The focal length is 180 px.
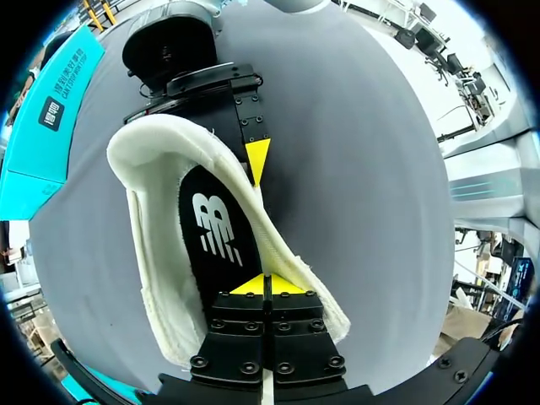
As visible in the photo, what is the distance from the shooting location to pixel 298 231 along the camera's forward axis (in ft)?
0.556

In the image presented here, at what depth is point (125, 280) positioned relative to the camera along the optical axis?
0.146 meters

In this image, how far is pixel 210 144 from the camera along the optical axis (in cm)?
7.0

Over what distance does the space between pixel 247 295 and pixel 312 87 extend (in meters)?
0.228

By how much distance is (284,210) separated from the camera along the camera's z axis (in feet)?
0.555

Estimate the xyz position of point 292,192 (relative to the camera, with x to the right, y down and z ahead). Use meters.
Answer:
(0.023, -0.014, 0.171)

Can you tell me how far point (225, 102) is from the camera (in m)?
0.165

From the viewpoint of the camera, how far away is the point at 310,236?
17.1cm

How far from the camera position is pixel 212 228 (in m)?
0.124

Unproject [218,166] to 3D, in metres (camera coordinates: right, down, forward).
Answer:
(-0.022, -0.018, 0.076)

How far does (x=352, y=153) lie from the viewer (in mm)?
181

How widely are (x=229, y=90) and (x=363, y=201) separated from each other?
0.178m

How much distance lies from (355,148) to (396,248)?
0.448ft

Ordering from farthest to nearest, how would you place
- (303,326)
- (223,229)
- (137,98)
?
(137,98)
(223,229)
(303,326)

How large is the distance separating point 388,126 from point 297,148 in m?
0.152

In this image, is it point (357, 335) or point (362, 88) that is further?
point (362, 88)

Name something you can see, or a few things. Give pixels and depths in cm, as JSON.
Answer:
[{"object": "black insole", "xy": [220, 232], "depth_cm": 12.4}]

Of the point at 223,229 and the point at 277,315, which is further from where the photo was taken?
the point at 223,229
